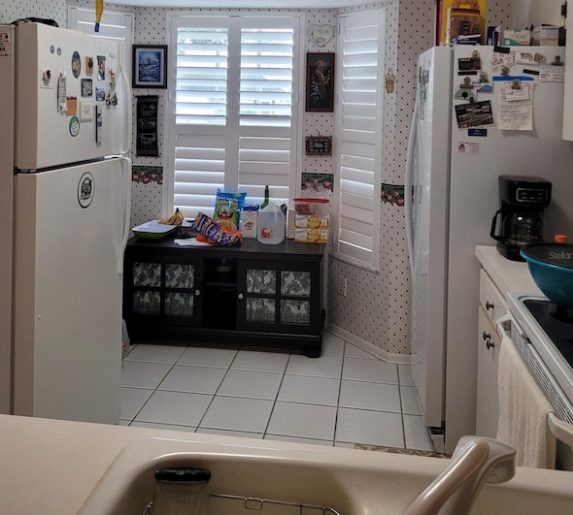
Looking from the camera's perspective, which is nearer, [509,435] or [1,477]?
[1,477]

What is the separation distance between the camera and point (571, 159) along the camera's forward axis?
279 centimetres

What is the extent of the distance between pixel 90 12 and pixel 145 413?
104 inches

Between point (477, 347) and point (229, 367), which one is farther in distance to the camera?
point (229, 367)

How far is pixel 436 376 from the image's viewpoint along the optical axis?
2991mm

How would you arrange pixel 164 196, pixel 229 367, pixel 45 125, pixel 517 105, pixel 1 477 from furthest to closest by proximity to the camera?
pixel 164 196 → pixel 229 367 → pixel 517 105 → pixel 45 125 → pixel 1 477

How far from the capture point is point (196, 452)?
1.01 m

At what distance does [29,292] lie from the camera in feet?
7.51

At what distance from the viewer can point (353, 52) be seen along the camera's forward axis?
4145 mm

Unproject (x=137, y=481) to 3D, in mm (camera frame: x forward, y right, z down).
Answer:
(953, -219, 330)

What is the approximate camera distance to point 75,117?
8.20 feet

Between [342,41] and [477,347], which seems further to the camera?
[342,41]

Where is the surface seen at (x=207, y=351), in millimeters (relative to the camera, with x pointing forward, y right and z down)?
(4196, -513, 610)

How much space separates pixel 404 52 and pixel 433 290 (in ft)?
5.29

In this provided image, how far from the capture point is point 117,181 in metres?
2.96

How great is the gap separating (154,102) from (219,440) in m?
3.84

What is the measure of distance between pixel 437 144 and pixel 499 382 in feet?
3.95

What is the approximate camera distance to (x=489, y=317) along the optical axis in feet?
8.52

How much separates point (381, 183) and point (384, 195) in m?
0.07

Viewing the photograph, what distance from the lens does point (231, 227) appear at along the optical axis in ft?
14.4

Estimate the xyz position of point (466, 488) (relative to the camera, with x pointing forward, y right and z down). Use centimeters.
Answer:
(64, 18, 23)

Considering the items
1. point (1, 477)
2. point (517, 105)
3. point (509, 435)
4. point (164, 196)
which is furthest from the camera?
point (164, 196)

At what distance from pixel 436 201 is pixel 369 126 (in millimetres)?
1301
